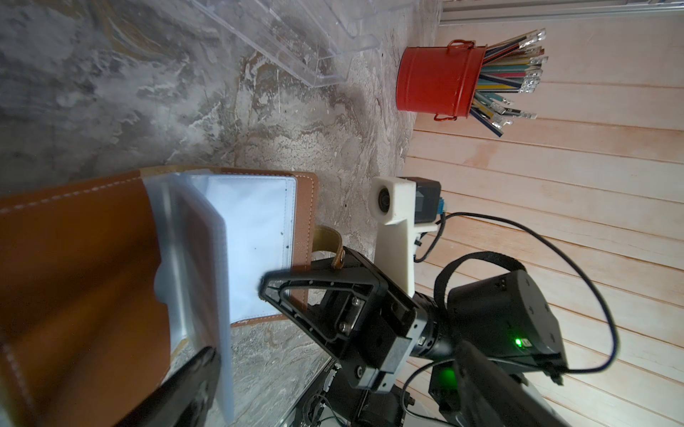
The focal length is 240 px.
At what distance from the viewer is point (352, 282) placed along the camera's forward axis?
172 mm

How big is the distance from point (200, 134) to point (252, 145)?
0.037 metres

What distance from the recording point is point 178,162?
12.4 centimetres

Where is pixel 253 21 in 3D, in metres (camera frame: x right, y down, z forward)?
(-0.048, -0.109, 0.139)

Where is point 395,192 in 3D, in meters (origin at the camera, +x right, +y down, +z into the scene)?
(0.042, -0.018, 0.168)

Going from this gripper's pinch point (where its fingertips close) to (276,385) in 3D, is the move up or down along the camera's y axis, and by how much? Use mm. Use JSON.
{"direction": "down", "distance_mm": 131}

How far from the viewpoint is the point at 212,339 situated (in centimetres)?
10.3

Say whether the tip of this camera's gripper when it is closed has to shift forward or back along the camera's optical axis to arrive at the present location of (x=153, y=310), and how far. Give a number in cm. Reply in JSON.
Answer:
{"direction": "forward", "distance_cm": 1.9}

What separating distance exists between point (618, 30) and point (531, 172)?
0.284 m

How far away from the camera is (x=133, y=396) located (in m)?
0.109

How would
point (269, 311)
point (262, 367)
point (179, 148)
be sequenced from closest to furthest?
point (179, 148) → point (269, 311) → point (262, 367)

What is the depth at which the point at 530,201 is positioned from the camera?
0.565 m

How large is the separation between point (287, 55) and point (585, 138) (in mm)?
672

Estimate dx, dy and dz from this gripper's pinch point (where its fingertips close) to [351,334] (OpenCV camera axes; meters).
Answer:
(0.013, 0.028, 0.084)

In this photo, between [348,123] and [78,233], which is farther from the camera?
[348,123]

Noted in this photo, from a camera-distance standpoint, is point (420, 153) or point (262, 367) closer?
point (262, 367)

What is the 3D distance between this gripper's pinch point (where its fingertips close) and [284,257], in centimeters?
8.1

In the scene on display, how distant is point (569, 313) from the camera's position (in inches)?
21.78

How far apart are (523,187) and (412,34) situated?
0.422 metres

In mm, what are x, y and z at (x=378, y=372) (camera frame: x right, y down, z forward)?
(30, 100, 168)

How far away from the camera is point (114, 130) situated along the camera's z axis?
98 mm

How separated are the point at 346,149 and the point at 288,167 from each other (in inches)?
4.40

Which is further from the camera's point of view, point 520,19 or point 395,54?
point 520,19

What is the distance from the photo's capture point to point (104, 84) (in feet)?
0.303

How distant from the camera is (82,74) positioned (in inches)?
3.41

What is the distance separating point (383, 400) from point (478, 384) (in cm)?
38.1

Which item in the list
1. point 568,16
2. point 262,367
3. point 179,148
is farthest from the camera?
point 568,16
